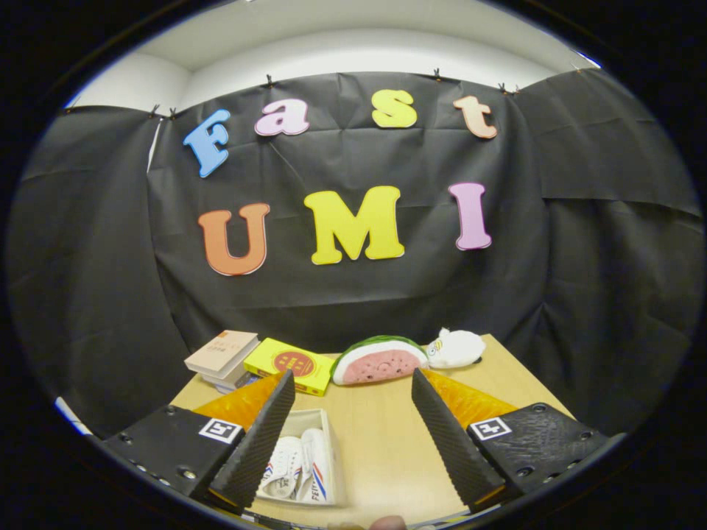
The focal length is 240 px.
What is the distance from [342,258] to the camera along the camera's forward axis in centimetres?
89.4

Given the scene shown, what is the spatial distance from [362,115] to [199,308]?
118.9 cm

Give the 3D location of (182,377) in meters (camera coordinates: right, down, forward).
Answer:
(-0.834, 0.616, 0.781)

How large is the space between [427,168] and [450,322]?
729 millimetres

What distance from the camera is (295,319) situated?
36.07 inches

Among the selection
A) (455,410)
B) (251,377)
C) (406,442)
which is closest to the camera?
(455,410)

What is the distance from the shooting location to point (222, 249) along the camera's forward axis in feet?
2.905

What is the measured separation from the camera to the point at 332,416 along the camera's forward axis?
19.70 inches

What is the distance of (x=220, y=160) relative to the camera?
818 mm

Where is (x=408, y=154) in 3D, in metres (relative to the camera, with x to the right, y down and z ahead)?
(0.212, -0.498, 0.822)

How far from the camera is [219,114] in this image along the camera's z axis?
2.473 feet

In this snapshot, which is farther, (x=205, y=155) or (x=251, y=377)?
(x=205, y=155)

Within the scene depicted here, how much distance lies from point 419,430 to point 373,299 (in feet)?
1.887

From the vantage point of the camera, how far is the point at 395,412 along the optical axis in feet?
1.625

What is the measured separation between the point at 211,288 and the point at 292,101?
99.9 cm

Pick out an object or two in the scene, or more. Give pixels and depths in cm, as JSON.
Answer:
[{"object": "yellow box", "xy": [289, 364], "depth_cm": 65.1}, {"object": "white plush toy", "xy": [455, 347], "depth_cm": 63.2}, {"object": "watermelon-slice plush", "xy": [378, 361], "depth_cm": 62.2}, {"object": "wooden table", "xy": [389, 442], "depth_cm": 38.9}, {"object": "storage box", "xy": [311, 421], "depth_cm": 35.8}]

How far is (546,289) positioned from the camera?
0.870 meters

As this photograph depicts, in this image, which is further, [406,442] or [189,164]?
[189,164]
